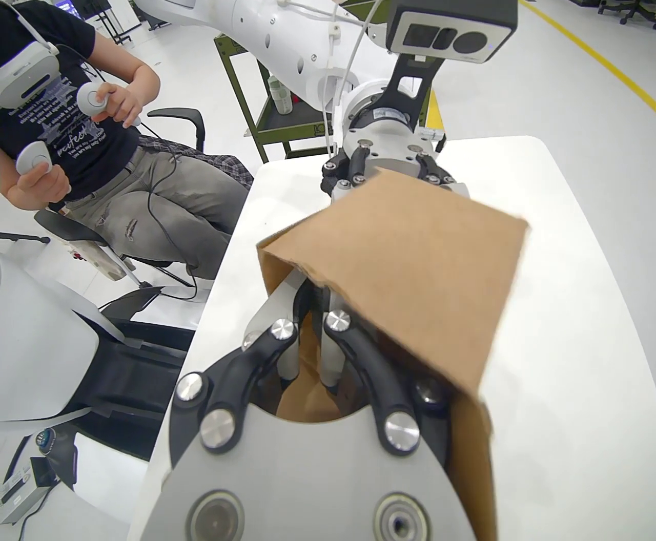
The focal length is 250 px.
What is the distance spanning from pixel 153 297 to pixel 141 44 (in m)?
5.53

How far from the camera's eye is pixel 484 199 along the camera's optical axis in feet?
1.31

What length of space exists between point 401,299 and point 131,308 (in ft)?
3.06

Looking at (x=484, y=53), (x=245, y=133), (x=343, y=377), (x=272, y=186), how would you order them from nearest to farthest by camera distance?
(x=343, y=377), (x=484, y=53), (x=272, y=186), (x=245, y=133)

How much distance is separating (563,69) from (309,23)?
2.53 metres

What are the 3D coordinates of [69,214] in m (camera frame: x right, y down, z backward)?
(-0.668, -0.124, -0.637)

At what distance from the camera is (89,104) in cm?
48.9

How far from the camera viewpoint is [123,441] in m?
0.56

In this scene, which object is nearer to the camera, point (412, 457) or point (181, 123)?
point (412, 457)

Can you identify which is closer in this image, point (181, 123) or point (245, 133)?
point (245, 133)

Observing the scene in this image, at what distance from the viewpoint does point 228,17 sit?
0.915 feet

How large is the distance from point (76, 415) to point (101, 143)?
66.3cm

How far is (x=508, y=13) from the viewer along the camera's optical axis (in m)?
0.11

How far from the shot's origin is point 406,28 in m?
0.12

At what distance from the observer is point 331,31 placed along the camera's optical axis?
9.04 inches

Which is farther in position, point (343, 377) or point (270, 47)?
point (270, 47)

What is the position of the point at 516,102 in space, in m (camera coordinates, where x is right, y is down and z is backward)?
(1.299, -1.010, -1.441)

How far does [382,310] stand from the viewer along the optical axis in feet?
0.26

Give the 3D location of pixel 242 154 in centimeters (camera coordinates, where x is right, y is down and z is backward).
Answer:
(-52.2, -74.0, -172.1)

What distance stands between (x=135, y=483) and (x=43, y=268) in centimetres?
188.2

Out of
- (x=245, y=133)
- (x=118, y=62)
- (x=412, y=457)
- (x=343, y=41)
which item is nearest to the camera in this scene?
(x=412, y=457)

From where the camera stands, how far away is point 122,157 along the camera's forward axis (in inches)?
25.41

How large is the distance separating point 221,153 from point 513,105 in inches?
78.62
